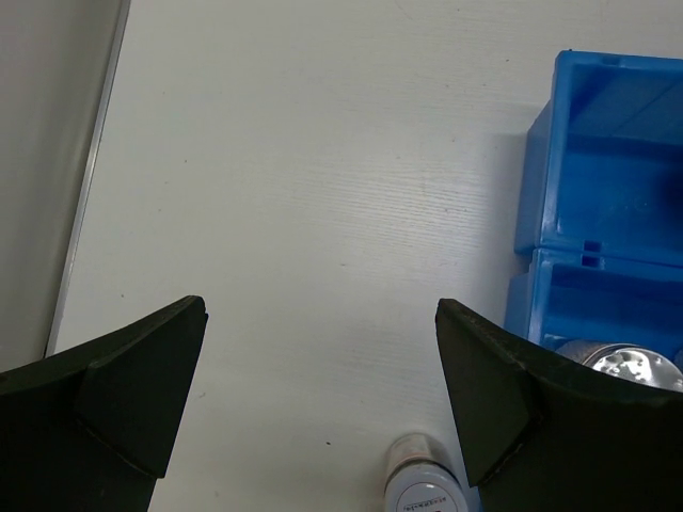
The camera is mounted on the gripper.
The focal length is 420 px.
depth at point column 459, row 75 - 436 mm
point column 192, row 454 depth estimate - 428 mm
point column 534, row 120 range from camera - 420 mm
straight-line distance point column 192, row 454 to point column 200, row 224 - 241 mm
point column 249, row 92 vs point column 658, row 315 nearer - point column 658, row 315
point column 534, row 120 to point column 658, row 315 dist - 218 mm
true distance point column 249, row 92 to point column 520, row 94 - 289 mm
point column 200, row 224 camera distance - 455 mm
